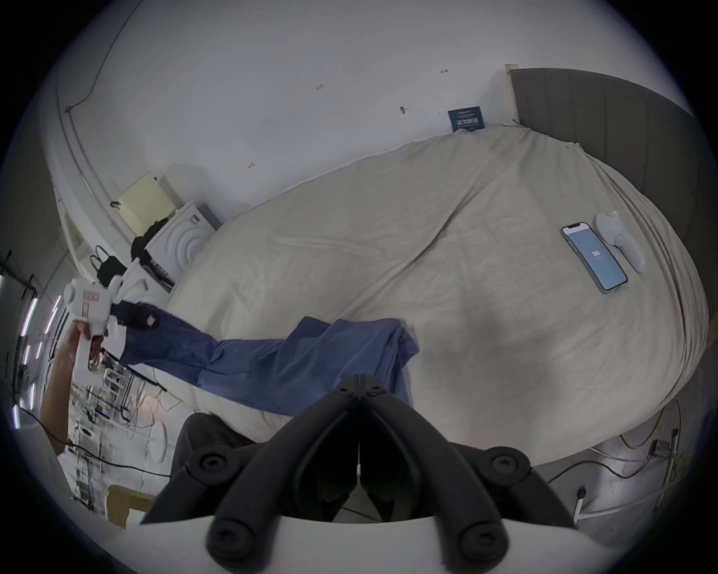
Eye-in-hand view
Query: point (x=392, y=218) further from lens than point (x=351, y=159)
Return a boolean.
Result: False
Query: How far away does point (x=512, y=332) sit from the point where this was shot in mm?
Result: 216
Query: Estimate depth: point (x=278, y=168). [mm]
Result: 1152
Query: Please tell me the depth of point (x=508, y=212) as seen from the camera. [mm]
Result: 330
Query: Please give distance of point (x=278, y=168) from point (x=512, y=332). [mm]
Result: 1423
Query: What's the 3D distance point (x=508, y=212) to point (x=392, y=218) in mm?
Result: 253
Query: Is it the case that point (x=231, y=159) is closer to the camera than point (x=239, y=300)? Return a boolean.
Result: False
